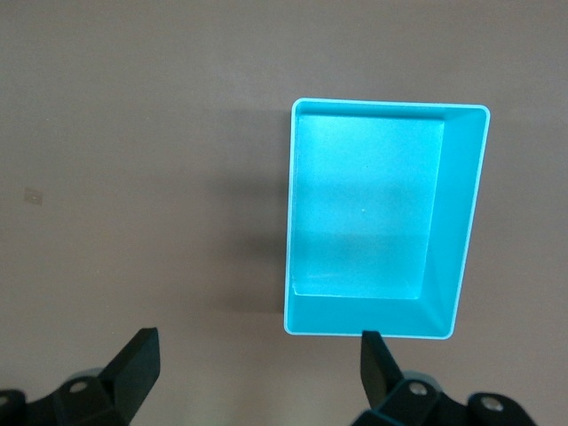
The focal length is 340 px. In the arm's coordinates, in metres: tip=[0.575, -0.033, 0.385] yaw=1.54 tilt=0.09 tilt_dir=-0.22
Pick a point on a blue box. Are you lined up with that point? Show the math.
Blue box: pixel (385, 173)
Going straight down, the gripper lands at: (281, 201)
Gap right in the image ≈ 0.161 m
Gap up in the image ≈ 0.044 m
Image right, in the arm's axes = (cos(yaw), sin(yaw)) = (cos(1.54), sin(1.54)) = (0.031, 1.000)
Image up, in the arm's axes = (-sin(yaw), cos(yaw)) = (-1.000, 0.031)
Move = gap right × image right + gap up × image up = 0.161 × (0.031, 1.000) + 0.044 × (-1.000, 0.031) = (-0.039, 0.162) m
New position = tip + move = (0.575, -0.033) + (-0.039, 0.162) = (0.536, 0.129) m
Length of the move = √((-0.039)² + 0.162²) = 0.167 m
Lined up (within 0.02 m)? 0.167 ≥ 0.02, so no
